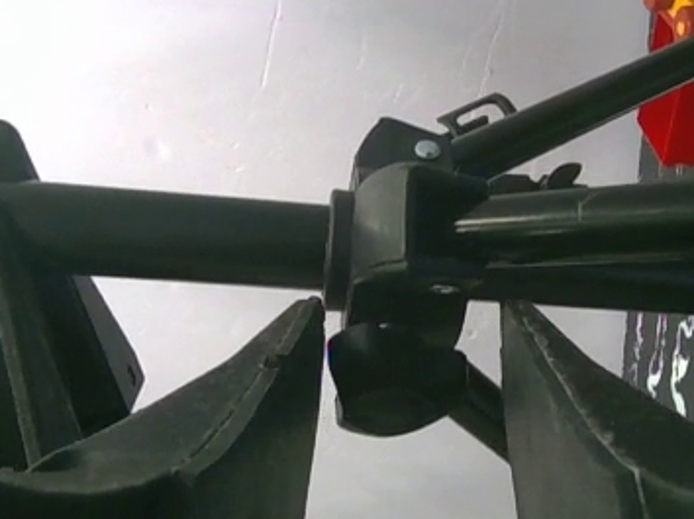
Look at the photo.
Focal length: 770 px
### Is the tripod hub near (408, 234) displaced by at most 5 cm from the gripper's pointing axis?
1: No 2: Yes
2

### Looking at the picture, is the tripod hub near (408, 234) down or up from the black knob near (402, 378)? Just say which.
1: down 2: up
2

